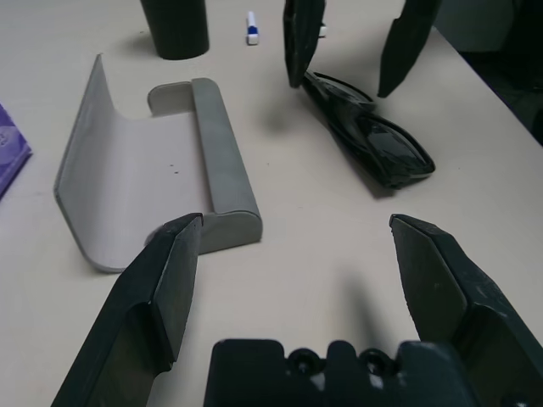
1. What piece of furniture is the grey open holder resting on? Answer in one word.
Table
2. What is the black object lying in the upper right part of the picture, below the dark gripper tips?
A pair of sunglasses
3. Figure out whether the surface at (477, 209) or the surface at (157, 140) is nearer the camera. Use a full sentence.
Looking at the surface at (157, 140) and the surface at (477, 209), the camera sits closer to the surface at (477, 209).
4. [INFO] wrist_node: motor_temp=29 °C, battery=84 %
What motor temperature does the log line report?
The log line reports a motor temperature of 29 °C.
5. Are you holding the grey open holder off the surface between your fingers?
No, the grey holder is resting on the surface.
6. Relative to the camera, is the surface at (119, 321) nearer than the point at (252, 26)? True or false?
true
